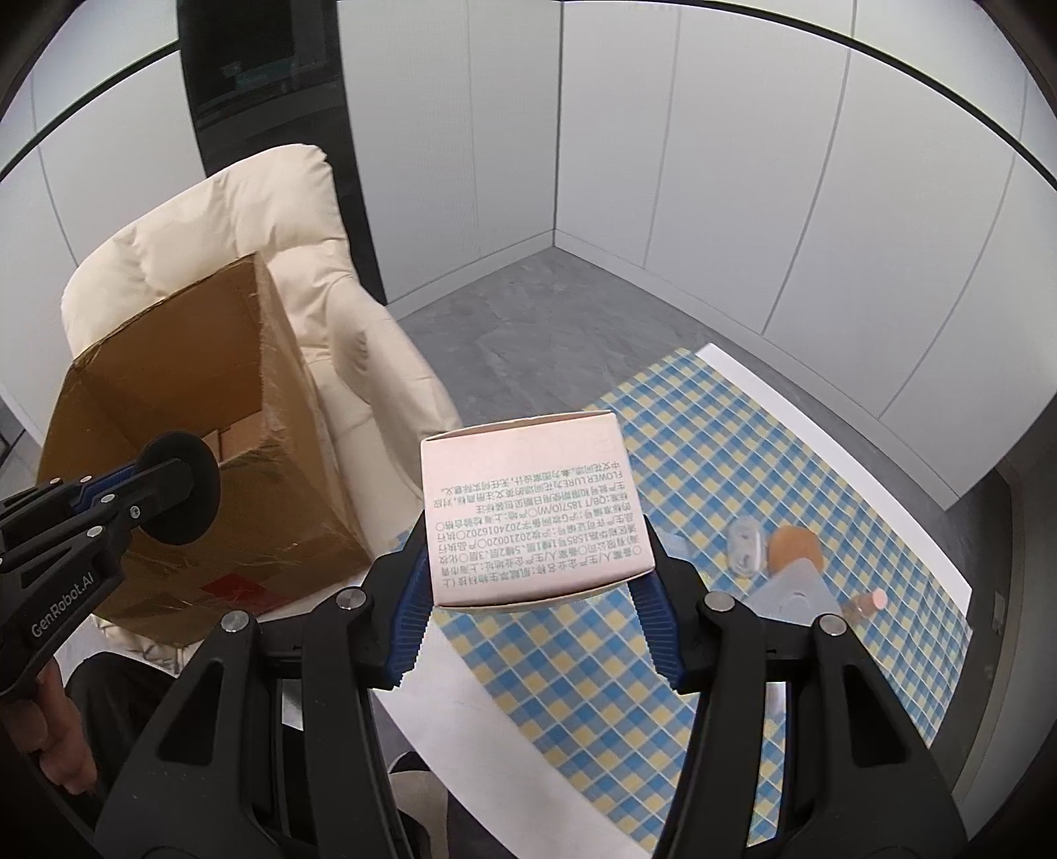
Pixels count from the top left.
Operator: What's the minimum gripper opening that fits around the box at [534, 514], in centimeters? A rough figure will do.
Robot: 5 cm.
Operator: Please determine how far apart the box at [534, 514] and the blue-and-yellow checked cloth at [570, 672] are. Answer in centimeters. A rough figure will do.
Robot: 25 cm.
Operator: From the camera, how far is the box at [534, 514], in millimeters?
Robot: 91 mm.
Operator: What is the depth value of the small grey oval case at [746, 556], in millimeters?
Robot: 312 mm.
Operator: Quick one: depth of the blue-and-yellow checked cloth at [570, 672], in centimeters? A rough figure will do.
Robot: 27 cm.
